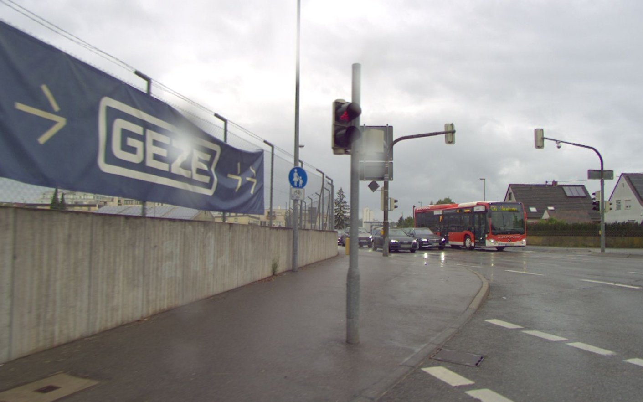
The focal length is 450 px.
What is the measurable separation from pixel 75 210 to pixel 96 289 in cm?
96

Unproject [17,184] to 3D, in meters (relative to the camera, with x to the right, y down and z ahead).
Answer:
(-3.00, -0.16, 4.28)

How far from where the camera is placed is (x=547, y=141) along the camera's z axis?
81.8 feet

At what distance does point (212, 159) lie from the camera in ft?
26.7

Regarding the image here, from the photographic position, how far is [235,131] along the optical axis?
29.5ft

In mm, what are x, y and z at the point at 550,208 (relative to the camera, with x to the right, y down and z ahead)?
(32252, 1021, 66289)

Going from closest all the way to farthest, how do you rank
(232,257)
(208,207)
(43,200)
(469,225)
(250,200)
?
(43,200) < (208,207) < (232,257) < (250,200) < (469,225)

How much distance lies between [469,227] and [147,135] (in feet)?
89.5

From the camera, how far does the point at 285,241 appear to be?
460 inches

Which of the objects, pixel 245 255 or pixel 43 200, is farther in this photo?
pixel 245 255

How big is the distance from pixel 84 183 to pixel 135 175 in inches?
39.1

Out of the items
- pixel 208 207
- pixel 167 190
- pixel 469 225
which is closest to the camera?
pixel 167 190

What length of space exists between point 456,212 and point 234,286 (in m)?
26.0

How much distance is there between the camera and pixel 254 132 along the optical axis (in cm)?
1043

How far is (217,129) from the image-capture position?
332 inches

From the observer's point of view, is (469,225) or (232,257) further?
(469,225)

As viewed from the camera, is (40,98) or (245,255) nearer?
(40,98)

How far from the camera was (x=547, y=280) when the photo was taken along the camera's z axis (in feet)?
38.4

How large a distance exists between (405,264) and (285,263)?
4.40 metres

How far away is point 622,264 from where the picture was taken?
1657cm

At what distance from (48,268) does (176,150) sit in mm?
2976

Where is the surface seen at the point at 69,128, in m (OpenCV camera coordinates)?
(-2.89, -0.80, 5.03)

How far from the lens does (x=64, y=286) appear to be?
186 inches
